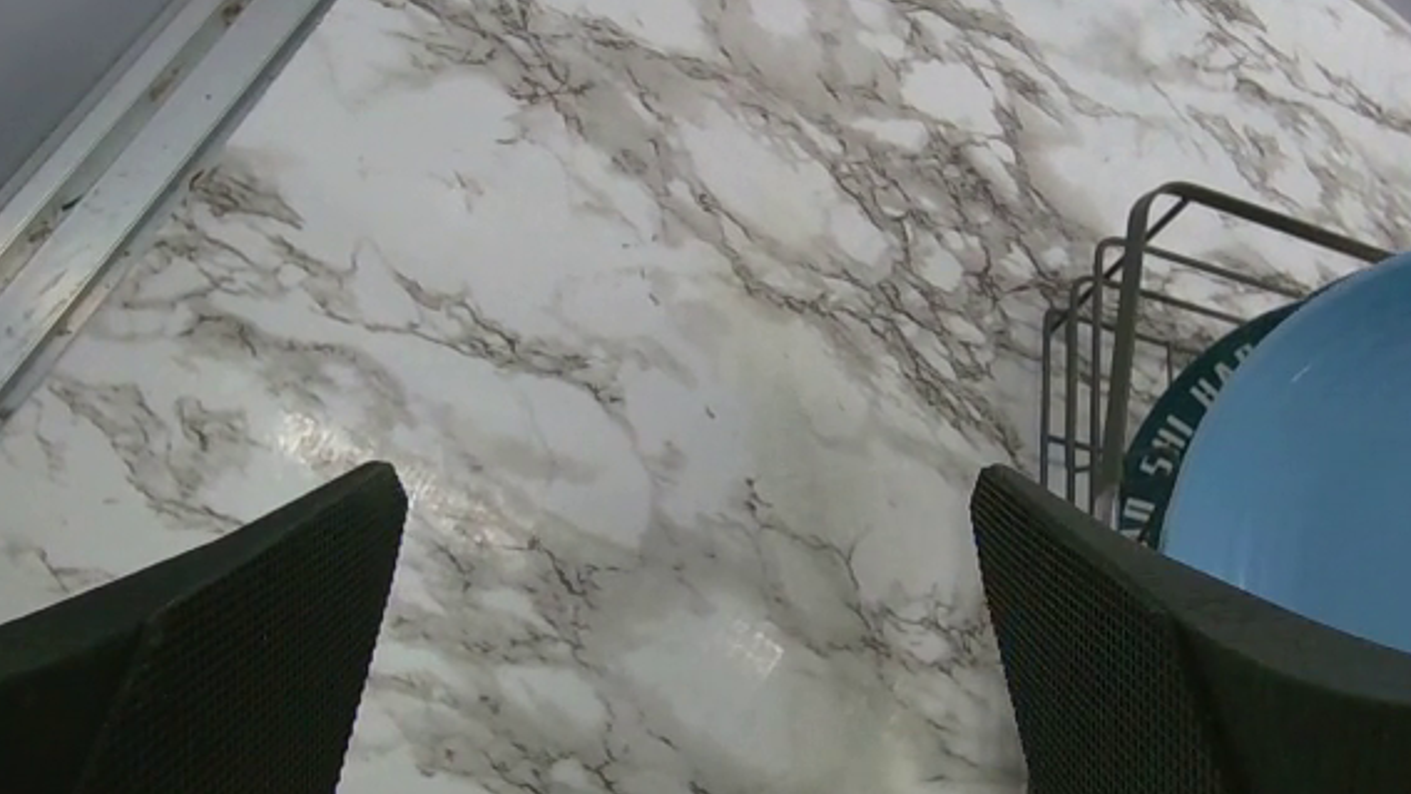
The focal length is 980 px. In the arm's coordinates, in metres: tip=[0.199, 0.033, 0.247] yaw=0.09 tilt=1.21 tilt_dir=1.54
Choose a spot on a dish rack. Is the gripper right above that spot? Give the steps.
Dish rack: pixel (1123, 332)
Where the gripper would land: (521, 600)
Offset right in the image ≈ 0.199 m
Offset up in the image ≈ 0.091 m
Image right, in the arm's axes = (cos(yaw), sin(yaw)) = (cos(0.09), sin(0.09)) = (0.996, 0.090)
Image up, in the arm's axes = (-sin(yaw), cos(yaw)) = (-0.090, 0.996)
Move = offset right × image right + offset up × image up = 0.199 × (0.996, 0.090) + 0.091 × (-0.090, 0.996) = (0.190, 0.109) m
Goal = tip + move = (0.199, 0.033) + (0.190, 0.109) = (0.389, 0.142) m
Length of the move = √(0.190² + 0.109²) = 0.219 m
Lined up (within 0.02 m)? 0.219 ≥ 0.02, so no
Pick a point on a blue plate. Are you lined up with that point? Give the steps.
Blue plate: pixel (1350, 474)
Where the gripper would land: (521, 600)
Offset right in the image ≈ 0.214 m
Offset up in the image ≈ 0.027 m
Image right, in the arm's axes = (cos(yaw), sin(yaw)) = (cos(0.09), sin(0.09)) = (0.996, 0.090)
Image up, in the arm's axes = (-sin(yaw), cos(yaw)) = (-0.090, 0.996)
Move = offset right × image right + offset up × image up = 0.214 × (0.996, 0.090) + 0.027 × (-0.090, 0.996) = (0.211, 0.046) m
Goal = tip + move = (0.199, 0.033) + (0.211, 0.046) = (0.410, 0.079) m
Length of the move = √(0.211² + 0.046²) = 0.216 m
Lined up (within 0.02 m)? 0.216 ≥ 0.02, so no
